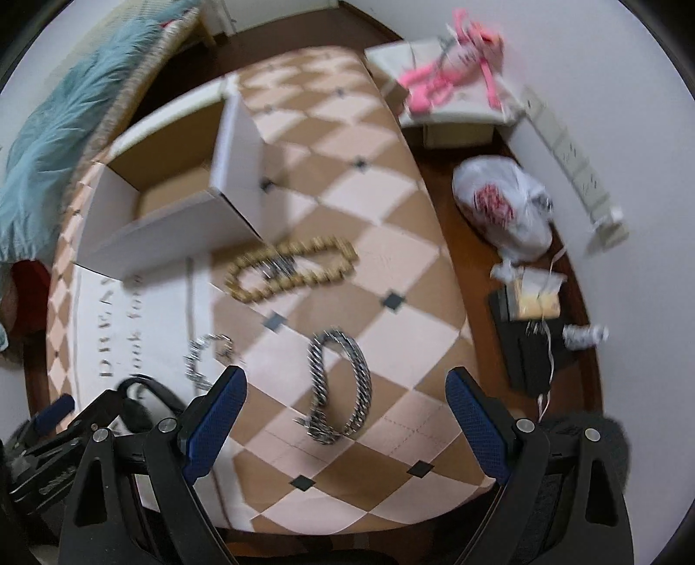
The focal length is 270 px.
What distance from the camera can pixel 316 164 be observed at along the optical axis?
8.41 inches

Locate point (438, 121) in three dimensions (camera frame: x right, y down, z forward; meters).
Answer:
(0.228, -0.428, 0.530)

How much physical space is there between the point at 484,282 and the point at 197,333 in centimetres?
62.7

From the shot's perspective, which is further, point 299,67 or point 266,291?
point 299,67

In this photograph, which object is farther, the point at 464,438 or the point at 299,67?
the point at 299,67

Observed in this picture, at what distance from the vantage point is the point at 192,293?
0.198 meters

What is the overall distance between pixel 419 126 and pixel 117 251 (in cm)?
68.5

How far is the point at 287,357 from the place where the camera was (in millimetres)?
179

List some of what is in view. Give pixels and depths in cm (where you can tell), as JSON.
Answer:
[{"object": "white bag", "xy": [504, 209], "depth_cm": 46.5}, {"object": "checkered tan cloth", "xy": [348, 183], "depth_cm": 20.5}, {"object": "gold bead bracelet", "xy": [291, 270]}, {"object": "pink toy", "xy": [452, 65]}, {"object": "heavy silver chain bracelet", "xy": [339, 383]}, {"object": "power strip", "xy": [578, 174]}]

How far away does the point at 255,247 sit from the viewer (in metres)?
0.201

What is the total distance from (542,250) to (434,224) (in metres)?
0.554

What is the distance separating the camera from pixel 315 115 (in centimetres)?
23.1

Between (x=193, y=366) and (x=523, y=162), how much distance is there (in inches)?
33.90

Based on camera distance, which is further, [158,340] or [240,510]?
[158,340]

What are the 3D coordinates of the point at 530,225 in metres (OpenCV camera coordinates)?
(0.413, -0.156, 0.481)

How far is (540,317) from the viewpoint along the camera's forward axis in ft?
1.676

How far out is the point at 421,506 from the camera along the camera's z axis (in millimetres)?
143

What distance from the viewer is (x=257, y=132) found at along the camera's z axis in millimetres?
209
